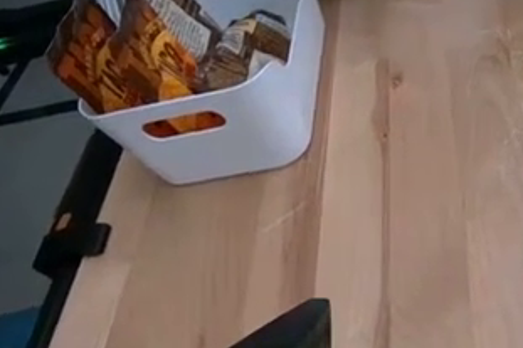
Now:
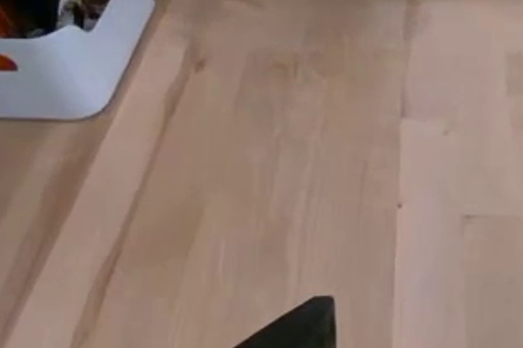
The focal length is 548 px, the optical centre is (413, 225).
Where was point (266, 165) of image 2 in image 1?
[520, 175]
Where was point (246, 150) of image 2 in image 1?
[488, 162]
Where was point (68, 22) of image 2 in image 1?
[263, 60]
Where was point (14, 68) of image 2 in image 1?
[222, 122]
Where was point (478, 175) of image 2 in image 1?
out of view
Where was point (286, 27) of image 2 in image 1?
[476, 12]
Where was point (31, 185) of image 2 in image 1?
[265, 251]
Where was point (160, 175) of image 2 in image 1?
[400, 212]
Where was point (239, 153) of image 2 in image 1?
[482, 167]
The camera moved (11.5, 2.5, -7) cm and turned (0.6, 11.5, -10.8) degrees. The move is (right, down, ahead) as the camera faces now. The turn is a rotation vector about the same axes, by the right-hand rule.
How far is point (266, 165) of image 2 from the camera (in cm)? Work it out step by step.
Same point in image 1: (520, 175)
Lens distortion: small
With the camera's turn undone = (520, 175) rotated by (-0.6, -11.5, 10.8) degrees = (416, 192)
Disparity in x = 416 - 266 = 150 px
Pixels from centre = 416 - 413 = 3 px
Depth = (focal length * move right - pixels from centre * move ahead) / disparity = (548 * 11.5 - 3 * (-7)) / 150 = (6302 - (-21)) / 150 = 6323 / 150 = 42.2 cm
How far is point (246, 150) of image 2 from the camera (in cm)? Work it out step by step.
Same point in image 1: (488, 162)
Lens distortion: small
With the camera's turn undone = (488, 162) rotated by (-0.6, -11.5, 10.8) degrees = (388, 173)
Disparity in x = 388 - 246 = 142 px
Pixels from centre = 388 - 413 = -25 px
Depth = (focal length * move right - pixels from centre * move ahead) / disparity = (548 * 11.5 - (-25) * (-7)) / 142 = (6302 - 175) / 142 = 6127 / 142 = 43.1 cm
